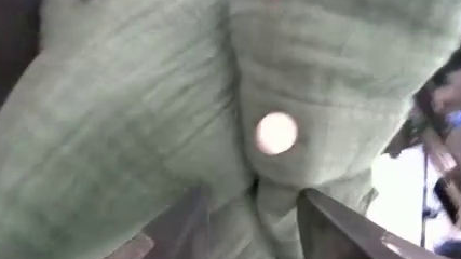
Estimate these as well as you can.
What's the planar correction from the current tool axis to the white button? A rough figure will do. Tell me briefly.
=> About 1 centimetre right and 2 centimetres up.
